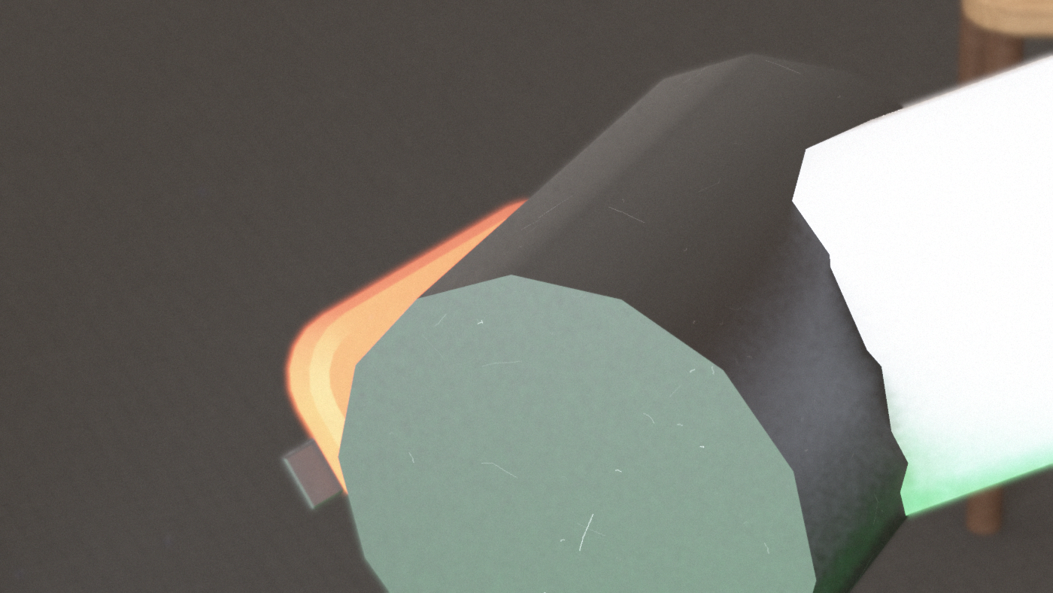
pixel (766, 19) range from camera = 11.7 ft
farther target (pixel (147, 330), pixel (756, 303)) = Pixel (147, 330)
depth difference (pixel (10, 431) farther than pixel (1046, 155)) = 7.7 ft
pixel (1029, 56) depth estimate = 11.4 ft
